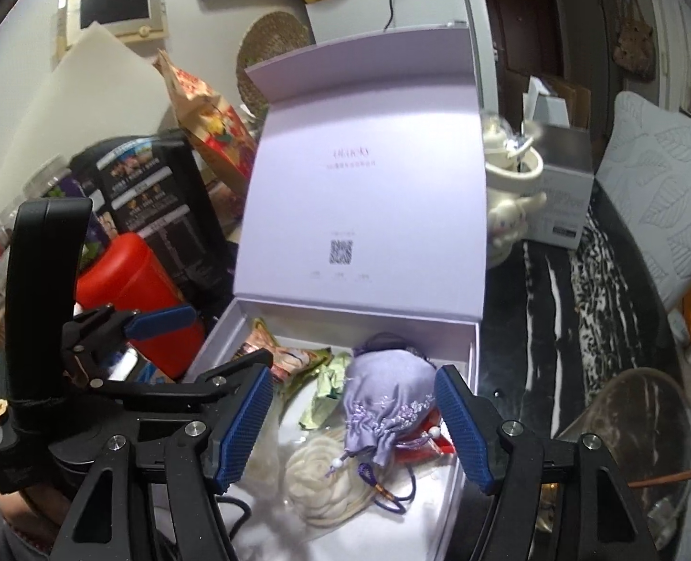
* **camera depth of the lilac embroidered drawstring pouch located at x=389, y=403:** 151 millimeters
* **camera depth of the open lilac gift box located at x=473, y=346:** 192 millimeters
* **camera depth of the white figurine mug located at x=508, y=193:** 218 millimeters
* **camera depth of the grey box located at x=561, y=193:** 253 millimeters
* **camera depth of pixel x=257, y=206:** 273 millimeters
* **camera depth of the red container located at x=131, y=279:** 219 millimeters
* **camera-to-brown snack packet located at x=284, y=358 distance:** 232 millimeters
